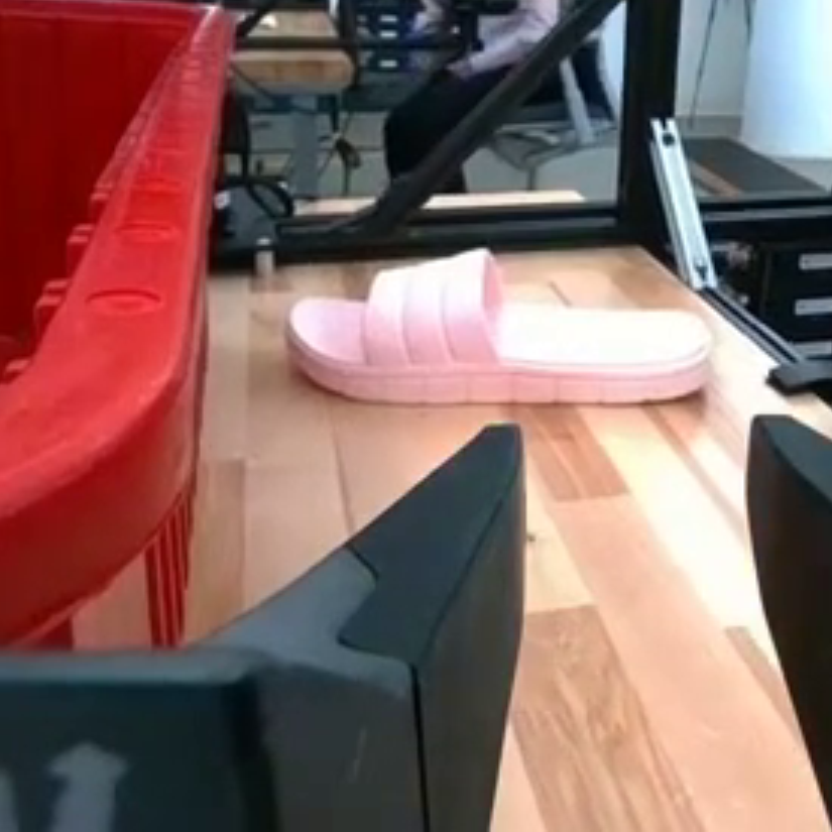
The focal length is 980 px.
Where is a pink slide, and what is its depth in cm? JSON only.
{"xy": [434, 346], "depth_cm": 56.3}
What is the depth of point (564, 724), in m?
0.342
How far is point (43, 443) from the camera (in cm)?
9.7
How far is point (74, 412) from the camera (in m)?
0.104
